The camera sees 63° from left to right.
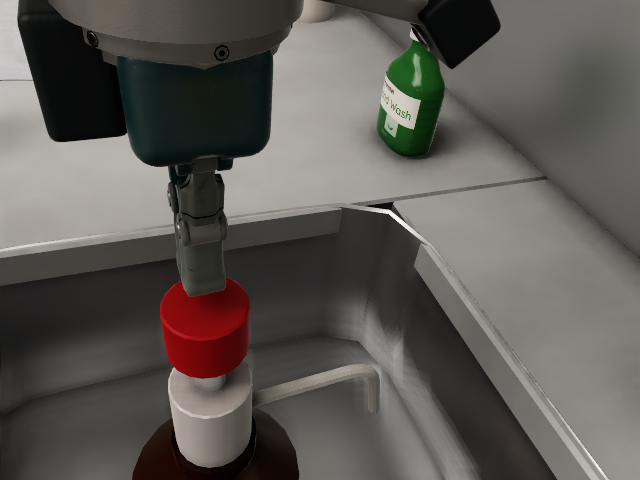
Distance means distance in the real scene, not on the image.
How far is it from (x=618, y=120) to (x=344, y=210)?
262mm

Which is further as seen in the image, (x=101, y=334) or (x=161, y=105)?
(x=101, y=334)

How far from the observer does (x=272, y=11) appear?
13.0 cm

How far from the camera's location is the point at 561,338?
393 mm

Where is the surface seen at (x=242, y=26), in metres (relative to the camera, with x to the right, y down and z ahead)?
(-0.019, -0.052, 0.126)

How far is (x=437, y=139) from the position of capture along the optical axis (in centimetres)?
60.5

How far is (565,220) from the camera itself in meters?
0.509

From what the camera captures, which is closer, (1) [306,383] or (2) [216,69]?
(2) [216,69]

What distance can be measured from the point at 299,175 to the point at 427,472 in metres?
0.318

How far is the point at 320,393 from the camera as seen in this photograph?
0.560 m

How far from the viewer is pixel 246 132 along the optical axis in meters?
0.152

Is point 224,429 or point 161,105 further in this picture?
point 224,429

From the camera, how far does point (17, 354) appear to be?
47.6cm

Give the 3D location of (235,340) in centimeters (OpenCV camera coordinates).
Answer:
(-3.8, 4.5, 23.2)

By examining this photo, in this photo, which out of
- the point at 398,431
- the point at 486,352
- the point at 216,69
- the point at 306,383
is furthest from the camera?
the point at 398,431

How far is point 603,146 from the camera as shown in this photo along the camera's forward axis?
1.610 feet

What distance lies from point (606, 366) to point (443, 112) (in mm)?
383

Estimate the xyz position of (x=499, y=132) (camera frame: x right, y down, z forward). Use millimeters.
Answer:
(217, -130, 626)

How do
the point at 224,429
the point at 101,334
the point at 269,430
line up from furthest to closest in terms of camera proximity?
the point at 101,334, the point at 269,430, the point at 224,429

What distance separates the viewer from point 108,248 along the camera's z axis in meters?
0.431

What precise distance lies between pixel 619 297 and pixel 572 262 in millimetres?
47

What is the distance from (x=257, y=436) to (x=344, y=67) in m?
0.553

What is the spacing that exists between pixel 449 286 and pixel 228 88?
1.083 feet
